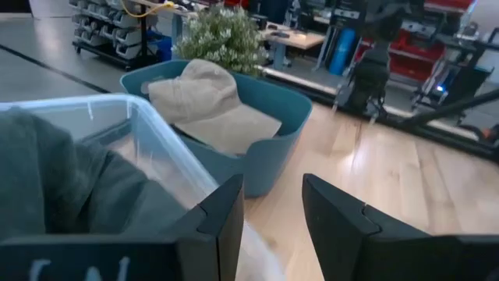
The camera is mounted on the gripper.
Input: How far should you strafe to line up with the hat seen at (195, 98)?
Output: left 9.3 cm
Input: How far is the cloth seen at (65, 172) laterally from where the fingertips are?
Output: left 12.7 cm
Input: Tool tip moves 8 cm along its heading. Still short of the cloth seen at (65, 172) afterwards?
Output: no
Input: How far ahead of your fingertips is the hat, counting only the way the gripper faces?
Output: 27.0 cm
